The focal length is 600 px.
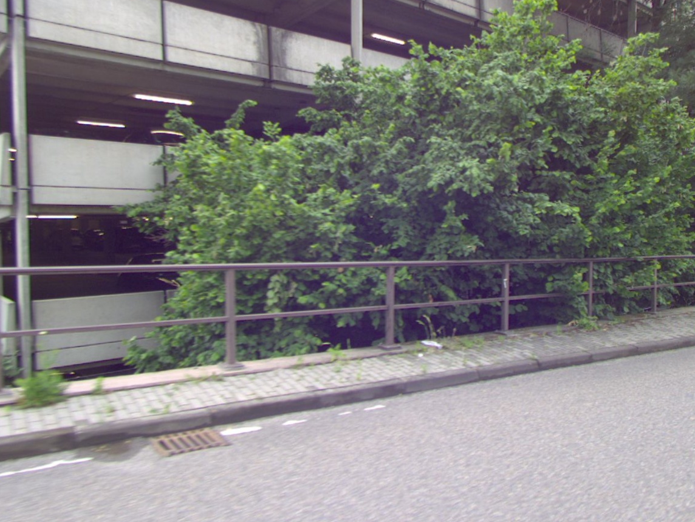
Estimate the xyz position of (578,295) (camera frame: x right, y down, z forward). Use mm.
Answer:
(3594, 522, 9245)

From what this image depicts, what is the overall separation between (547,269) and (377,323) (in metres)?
3.45

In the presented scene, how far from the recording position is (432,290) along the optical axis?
8.42m

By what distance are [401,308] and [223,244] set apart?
247cm

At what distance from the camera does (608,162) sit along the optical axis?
9322mm

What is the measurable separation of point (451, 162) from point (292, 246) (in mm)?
2347

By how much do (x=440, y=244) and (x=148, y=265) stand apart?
383cm

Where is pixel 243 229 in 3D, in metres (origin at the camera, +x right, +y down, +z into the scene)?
(-1.25, -0.37, 7.33)

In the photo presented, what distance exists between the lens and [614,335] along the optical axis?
852cm

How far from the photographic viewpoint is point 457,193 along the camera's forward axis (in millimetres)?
8767

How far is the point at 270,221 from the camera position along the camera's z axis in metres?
7.22

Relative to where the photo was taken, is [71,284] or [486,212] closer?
[486,212]

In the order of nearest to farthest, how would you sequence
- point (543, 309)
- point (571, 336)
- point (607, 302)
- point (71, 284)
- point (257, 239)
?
point (257, 239), point (571, 336), point (543, 309), point (607, 302), point (71, 284)

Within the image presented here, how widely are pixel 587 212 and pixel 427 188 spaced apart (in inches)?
116

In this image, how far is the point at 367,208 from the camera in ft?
30.9

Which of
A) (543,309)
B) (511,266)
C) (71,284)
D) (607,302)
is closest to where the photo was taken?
(511,266)

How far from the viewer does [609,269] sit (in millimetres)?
9625

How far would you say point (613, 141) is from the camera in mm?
11107

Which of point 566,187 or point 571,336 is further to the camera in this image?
point 566,187

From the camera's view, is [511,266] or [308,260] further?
[511,266]

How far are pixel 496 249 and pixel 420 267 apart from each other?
5.67 feet

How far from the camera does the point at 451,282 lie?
861 centimetres

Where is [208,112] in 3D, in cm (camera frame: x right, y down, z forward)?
(-410, -425, 1800)
